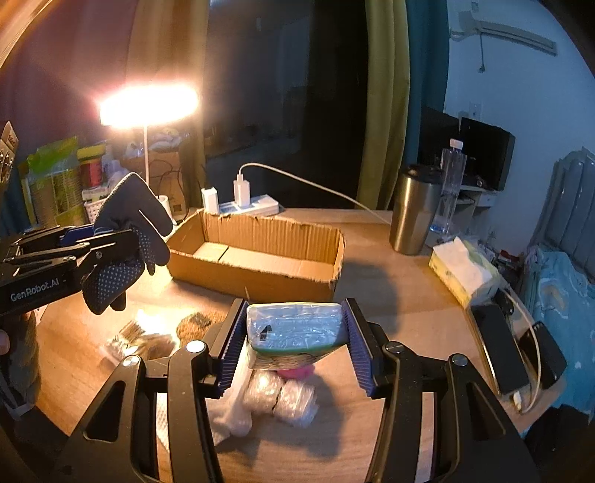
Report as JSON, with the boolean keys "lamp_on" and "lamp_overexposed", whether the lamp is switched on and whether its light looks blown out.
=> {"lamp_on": true, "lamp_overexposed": true}
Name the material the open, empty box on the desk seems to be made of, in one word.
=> Cardboard
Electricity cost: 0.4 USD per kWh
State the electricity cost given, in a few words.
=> 0.4 USD per kWh
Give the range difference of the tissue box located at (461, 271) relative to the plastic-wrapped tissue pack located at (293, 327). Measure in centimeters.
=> 19.3 cm.
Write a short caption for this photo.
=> Gripper holding a blue packet over a cluttered desk
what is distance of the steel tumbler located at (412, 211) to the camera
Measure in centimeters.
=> 36.5 cm.
